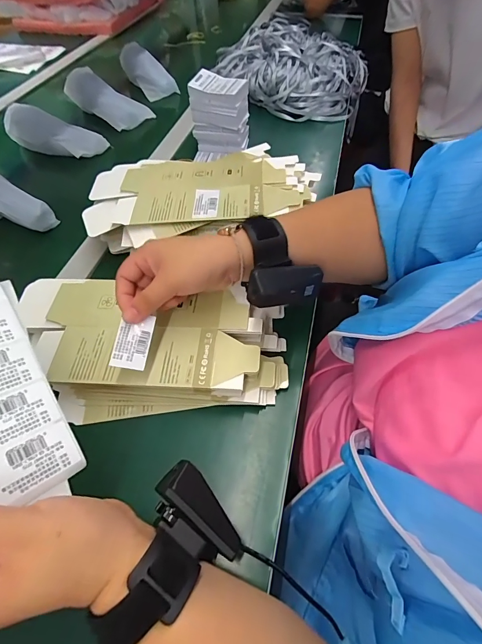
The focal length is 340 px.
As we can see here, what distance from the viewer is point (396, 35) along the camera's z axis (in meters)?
0.732

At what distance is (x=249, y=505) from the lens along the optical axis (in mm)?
304

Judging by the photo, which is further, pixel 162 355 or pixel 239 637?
pixel 162 355

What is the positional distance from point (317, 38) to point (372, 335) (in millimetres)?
877

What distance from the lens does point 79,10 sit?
3.287 feet

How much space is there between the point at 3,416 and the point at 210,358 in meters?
0.162

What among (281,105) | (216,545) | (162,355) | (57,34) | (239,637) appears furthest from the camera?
(57,34)

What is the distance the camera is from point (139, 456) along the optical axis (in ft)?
1.293

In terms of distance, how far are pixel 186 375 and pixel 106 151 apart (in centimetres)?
54.4

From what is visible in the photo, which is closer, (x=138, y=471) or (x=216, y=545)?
(x=216, y=545)

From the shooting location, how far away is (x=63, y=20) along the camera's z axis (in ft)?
3.386

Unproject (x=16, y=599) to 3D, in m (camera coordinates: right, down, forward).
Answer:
(-0.109, 0.134, 0.185)

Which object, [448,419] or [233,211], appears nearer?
[448,419]

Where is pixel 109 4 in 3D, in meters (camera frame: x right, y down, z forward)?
(-0.420, -1.012, 1.014)

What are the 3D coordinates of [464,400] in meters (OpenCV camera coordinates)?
(0.150, 0.051, 0.226)

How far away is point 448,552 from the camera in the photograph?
17.8 cm

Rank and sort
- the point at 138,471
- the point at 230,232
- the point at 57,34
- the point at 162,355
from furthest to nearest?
the point at 57,34, the point at 138,471, the point at 162,355, the point at 230,232

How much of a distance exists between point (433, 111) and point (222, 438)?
3.090 ft

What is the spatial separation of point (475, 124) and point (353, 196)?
0.689 m

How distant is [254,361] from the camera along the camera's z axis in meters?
0.325

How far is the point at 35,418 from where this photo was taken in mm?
241

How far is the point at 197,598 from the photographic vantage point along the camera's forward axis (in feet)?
0.736

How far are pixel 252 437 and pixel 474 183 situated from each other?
284 mm
